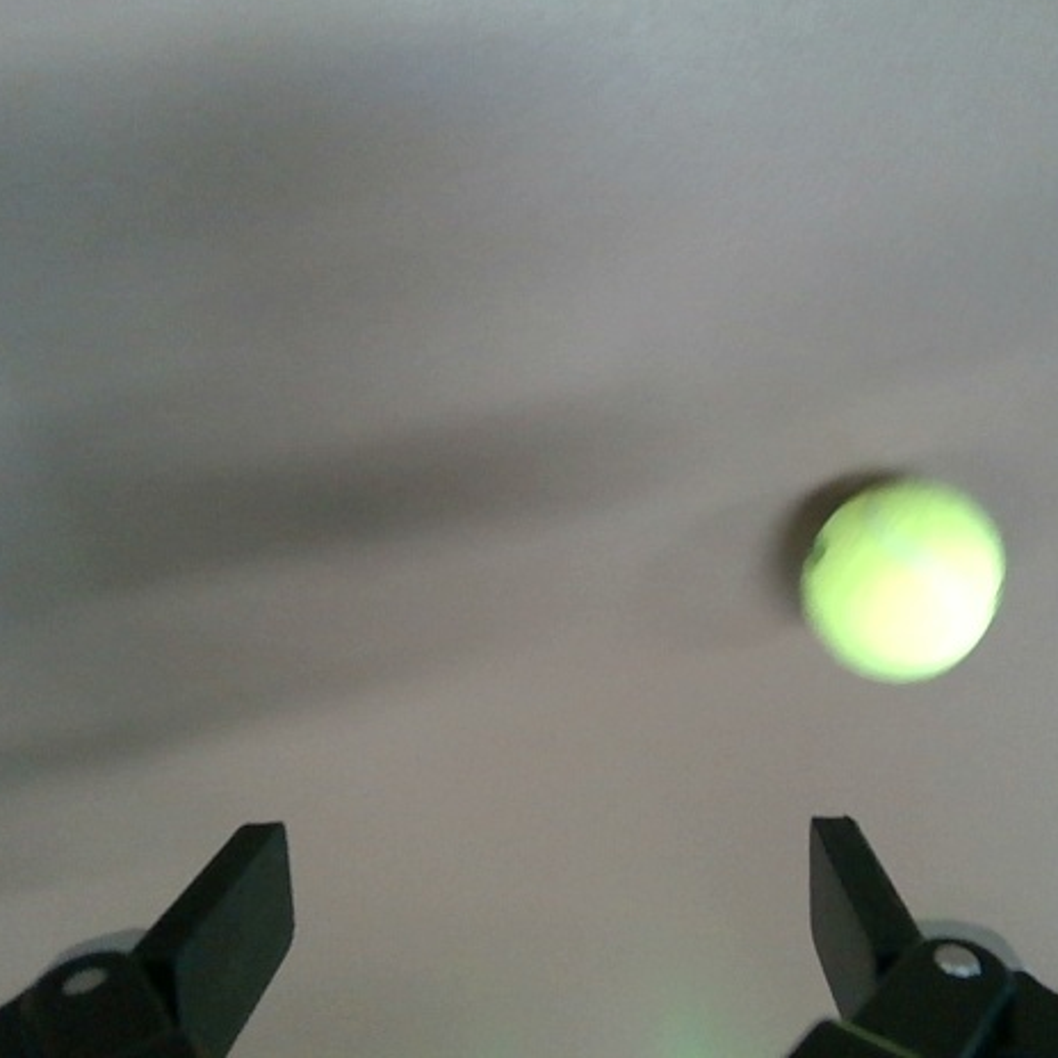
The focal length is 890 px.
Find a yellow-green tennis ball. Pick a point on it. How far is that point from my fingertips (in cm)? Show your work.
Where the fingertips would meet: pixel (551, 835), depth ≈ 16.4 cm
Yellow-green tennis ball: pixel (906, 566), depth ≈ 29.3 cm
Forward = object depth - fingertip depth = 29.3 - 16.4 = 12.9 cm
Right of the fingertips ≈ 10.9 cm
Down from the fingertips ≈ -4.2 cm
Total distance = √(forward² + right² + down²) = √(12.9² + 10.9² + (-4.2)²) = 17.4 cm
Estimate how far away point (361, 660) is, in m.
0.34
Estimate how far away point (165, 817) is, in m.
0.36
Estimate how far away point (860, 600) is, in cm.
29.9
